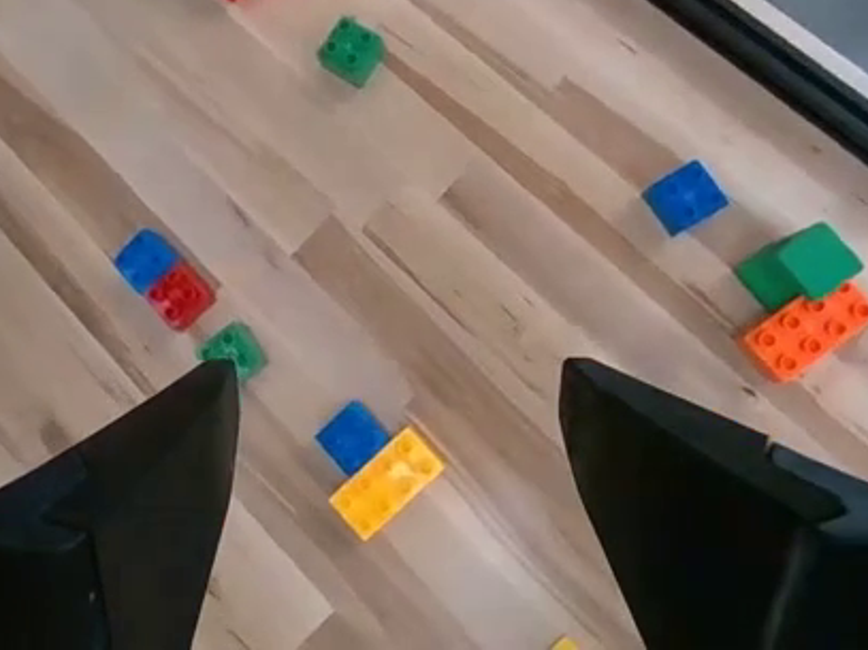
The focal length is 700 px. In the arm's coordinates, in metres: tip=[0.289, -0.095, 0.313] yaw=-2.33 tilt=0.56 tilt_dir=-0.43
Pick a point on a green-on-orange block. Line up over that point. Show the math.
Green-on-orange block: pixel (809, 299)
Going straight down, the gripper lands at: (467, 388)
Offset right in the image ≈ 0.186 m
Offset up in the image ≈ 0.047 m
Image right, in the arm's axes = (cos(yaw), sin(yaw)) = (cos(-2.33), sin(-2.33)) = (-0.688, -0.725)
Image up, in the arm's axes = (-sin(yaw), cos(yaw)) = (0.725, -0.688)
Move = offset right · image right + offset up · image up = 0.186 · (-0.688, -0.725) + 0.047 · (0.725, -0.688) = (-0.094, -0.167) m
New position = tip + move = (0.289, -0.095) + (-0.094, -0.167) = (0.195, -0.262) m
Length of the move = √((-0.094)² + (-0.167)²) = 0.192 m
Already lined up (within 0.02 m)? 0.192 ≥ 0.02, so no
